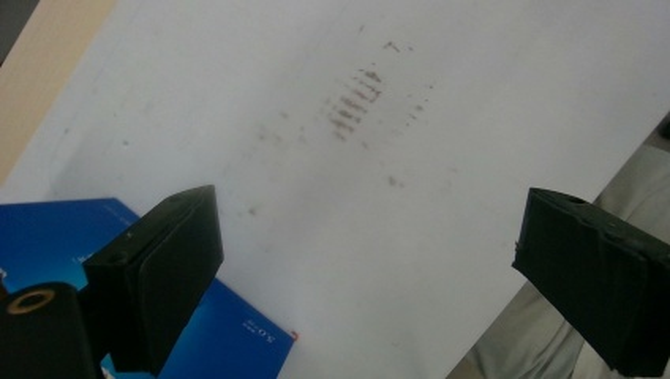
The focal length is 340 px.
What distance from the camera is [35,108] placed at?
1.238ft

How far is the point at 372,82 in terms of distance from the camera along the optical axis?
1.092 ft

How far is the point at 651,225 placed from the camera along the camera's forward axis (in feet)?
1.389

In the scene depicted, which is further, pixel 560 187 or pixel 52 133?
pixel 52 133

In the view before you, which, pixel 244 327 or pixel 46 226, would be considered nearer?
pixel 46 226

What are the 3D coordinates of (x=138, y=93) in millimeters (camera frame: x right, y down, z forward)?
(-207, -100, 357)

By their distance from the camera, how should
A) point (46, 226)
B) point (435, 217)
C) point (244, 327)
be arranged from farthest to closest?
1. point (435, 217)
2. point (244, 327)
3. point (46, 226)

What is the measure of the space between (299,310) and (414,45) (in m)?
0.287

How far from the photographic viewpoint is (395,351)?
34.5 centimetres

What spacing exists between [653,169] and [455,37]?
1.043 feet

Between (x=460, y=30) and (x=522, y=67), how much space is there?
6.7 cm

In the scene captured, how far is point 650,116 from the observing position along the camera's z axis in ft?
1.019

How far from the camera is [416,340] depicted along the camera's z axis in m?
0.343

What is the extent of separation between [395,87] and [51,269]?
310 mm

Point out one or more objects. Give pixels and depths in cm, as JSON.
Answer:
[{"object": "blue packet", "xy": [237, 324], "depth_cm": 31.2}]

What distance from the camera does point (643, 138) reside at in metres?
0.312

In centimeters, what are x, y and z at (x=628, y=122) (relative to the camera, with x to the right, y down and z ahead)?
(26.9, -6.2, 31.3)

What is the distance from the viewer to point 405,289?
0.341 metres
